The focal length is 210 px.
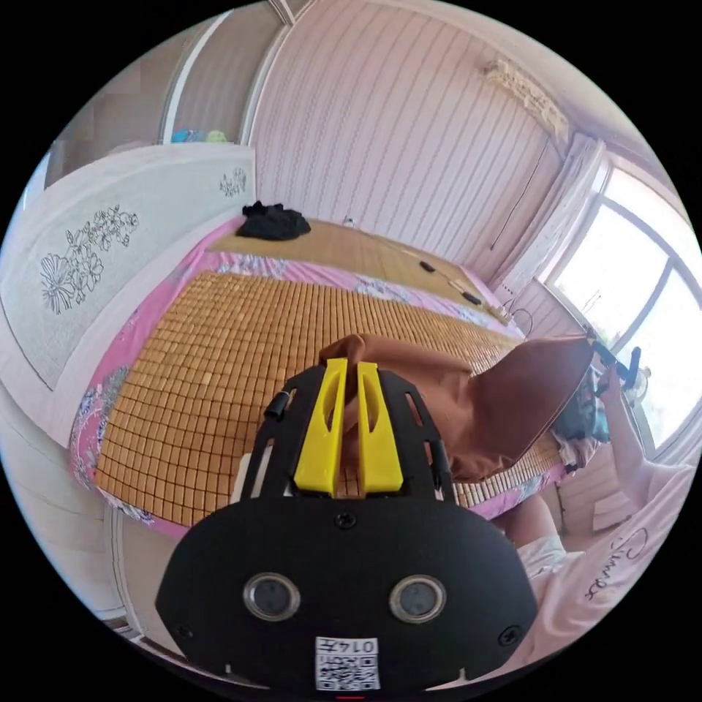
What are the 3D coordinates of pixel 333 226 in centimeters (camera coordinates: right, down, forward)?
(-16.2, -105.3, 144.5)

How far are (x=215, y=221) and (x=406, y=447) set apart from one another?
1.36 meters

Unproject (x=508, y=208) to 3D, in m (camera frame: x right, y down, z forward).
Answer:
(1.508, -1.460, 1.324)

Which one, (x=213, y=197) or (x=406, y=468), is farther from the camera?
(x=213, y=197)

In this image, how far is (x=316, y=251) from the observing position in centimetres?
104.0

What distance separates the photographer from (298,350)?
1.852ft

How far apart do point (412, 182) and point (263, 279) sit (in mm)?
1503

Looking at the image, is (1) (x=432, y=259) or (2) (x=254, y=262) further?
(1) (x=432, y=259)

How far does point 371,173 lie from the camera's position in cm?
122.9

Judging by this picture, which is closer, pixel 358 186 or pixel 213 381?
pixel 213 381

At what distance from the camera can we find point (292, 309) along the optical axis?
2.190 ft

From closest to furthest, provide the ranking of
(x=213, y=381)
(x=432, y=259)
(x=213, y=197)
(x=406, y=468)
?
(x=406, y=468), (x=213, y=381), (x=213, y=197), (x=432, y=259)

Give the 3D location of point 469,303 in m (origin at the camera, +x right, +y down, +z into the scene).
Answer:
(0.784, -0.373, 1.243)

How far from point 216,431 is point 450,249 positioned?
7.396 feet

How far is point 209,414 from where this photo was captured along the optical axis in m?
0.38

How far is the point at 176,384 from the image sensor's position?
38.2 centimetres

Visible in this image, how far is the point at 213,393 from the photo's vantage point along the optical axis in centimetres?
40.7

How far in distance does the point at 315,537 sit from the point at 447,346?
2.863 feet

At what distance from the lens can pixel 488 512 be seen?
406 millimetres

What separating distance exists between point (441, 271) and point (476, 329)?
683mm

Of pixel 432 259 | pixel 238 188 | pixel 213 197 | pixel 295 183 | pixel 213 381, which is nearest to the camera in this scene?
pixel 213 381

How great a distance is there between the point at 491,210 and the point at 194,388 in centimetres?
245.4

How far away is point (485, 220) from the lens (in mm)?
1477
